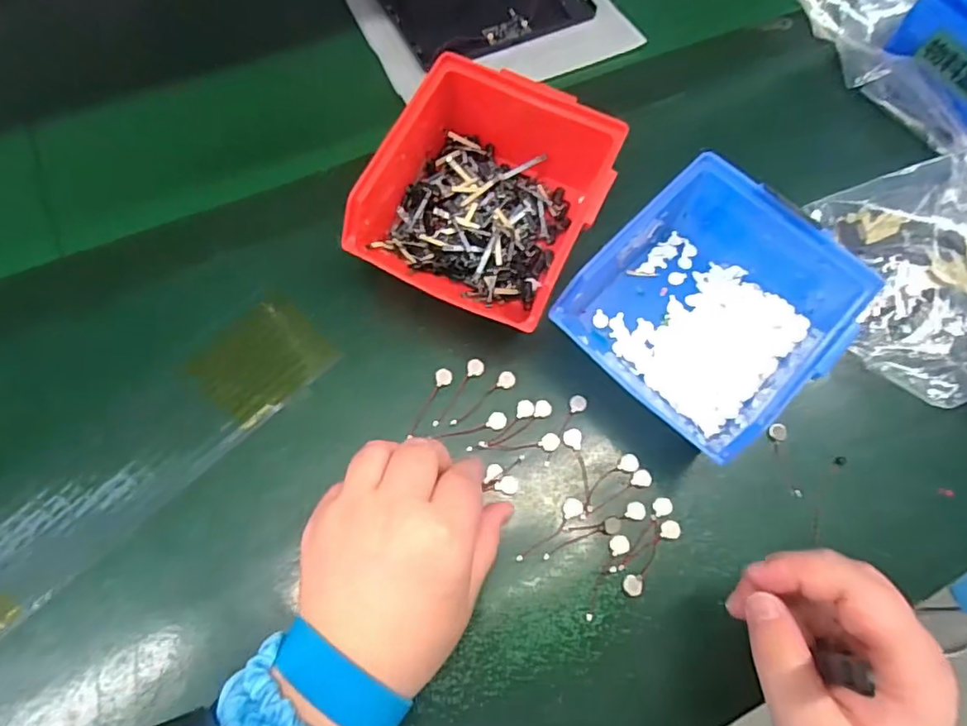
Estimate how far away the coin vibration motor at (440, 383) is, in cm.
32.3
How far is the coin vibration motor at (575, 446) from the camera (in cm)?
31.4
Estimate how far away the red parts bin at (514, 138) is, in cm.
33.7
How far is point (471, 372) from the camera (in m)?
0.324
